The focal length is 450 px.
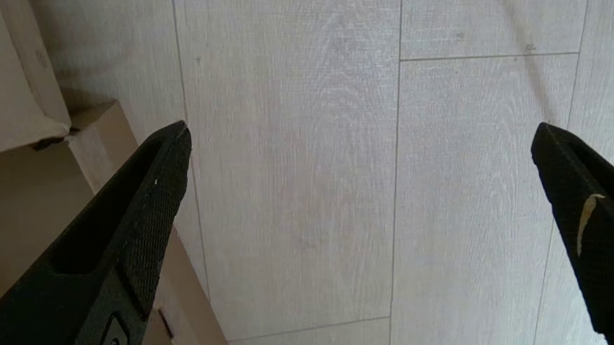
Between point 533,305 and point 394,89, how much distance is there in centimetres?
33.7

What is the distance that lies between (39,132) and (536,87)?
0.439 meters

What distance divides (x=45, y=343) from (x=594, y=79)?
0.534 m

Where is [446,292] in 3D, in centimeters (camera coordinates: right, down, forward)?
(16.2, 14.0, 52.5)

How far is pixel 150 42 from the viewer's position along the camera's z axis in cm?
38.5

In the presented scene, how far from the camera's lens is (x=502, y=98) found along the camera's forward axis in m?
0.451

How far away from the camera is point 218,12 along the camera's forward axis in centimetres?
38.3

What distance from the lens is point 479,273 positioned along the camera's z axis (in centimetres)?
52.3

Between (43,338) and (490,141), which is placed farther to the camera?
(490,141)

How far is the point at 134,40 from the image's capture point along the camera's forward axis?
1.254 feet

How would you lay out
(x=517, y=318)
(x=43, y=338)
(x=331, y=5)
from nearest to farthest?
(x=43, y=338) < (x=331, y=5) < (x=517, y=318)

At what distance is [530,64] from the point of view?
1.449 ft

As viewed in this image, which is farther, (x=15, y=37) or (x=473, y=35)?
(x=473, y=35)

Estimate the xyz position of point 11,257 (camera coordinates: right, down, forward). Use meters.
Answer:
(-0.278, 0.080, 0.438)

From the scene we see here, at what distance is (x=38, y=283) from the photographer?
7.3 centimetres

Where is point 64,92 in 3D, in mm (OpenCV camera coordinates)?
(-207, -68, 389)

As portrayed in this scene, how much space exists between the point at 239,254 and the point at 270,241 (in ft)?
0.110

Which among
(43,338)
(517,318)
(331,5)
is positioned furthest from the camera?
(517,318)

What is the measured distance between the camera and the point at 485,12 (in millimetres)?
417

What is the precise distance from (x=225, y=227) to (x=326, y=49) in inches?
7.86

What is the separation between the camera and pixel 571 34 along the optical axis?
43.7 cm

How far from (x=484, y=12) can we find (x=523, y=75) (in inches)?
3.13

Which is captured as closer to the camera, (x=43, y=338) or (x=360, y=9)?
(x=43, y=338)
